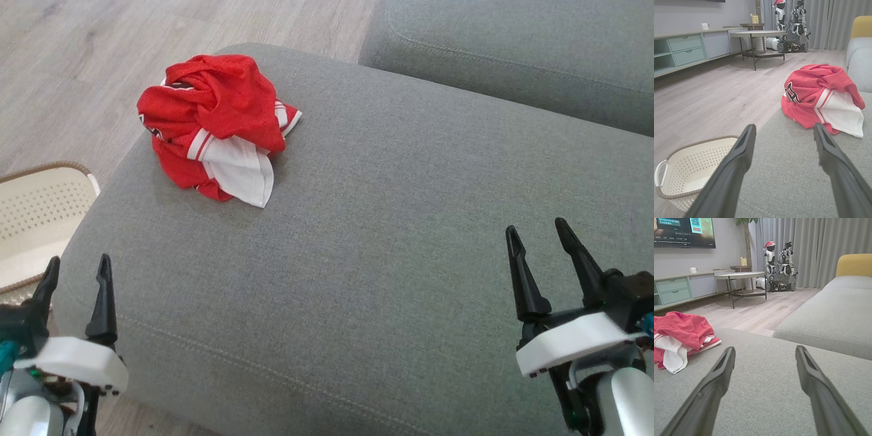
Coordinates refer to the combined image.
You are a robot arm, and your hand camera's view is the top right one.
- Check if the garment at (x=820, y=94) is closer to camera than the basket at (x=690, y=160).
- yes
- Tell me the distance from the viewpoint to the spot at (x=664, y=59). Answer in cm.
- Roughly 181.5 cm from the viewpoint.
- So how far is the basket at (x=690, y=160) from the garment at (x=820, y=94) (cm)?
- 63.3 cm or so.
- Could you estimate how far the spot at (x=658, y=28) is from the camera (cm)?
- 186.1 cm from the camera.
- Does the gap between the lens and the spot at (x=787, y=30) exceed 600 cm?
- no
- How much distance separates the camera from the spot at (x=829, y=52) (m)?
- It's about 3.137 m away.
